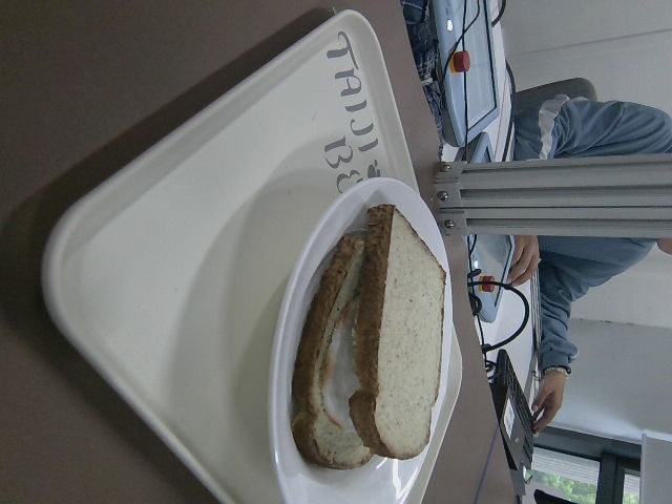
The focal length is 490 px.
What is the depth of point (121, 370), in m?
0.190
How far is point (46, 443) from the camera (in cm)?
17.1
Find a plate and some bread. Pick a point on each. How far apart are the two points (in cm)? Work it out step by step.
Plate: at (370, 483), depth: about 34.1 cm
Bread: at (400, 319), depth: about 28.7 cm
Offset in the image plane: about 12.3 cm
Depth offset = 34.1 - 28.7 = 5.4 cm
Distance = sqrt(offset in the image plane^2 + depth offset^2) = sqrt(12.3^2 + 5.4^2) = 13.4 cm
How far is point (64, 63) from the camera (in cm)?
16.9
